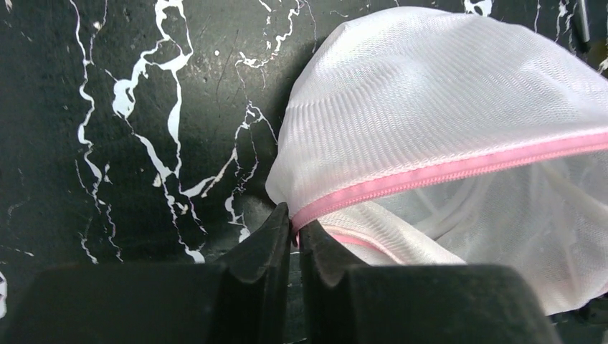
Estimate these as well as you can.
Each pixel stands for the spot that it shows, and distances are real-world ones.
point (569,162) to point (447,102) dist:
9.3 cm
distance from camera to point (447,102):
12.0 cm
depth at point (569,162):
15.7 cm
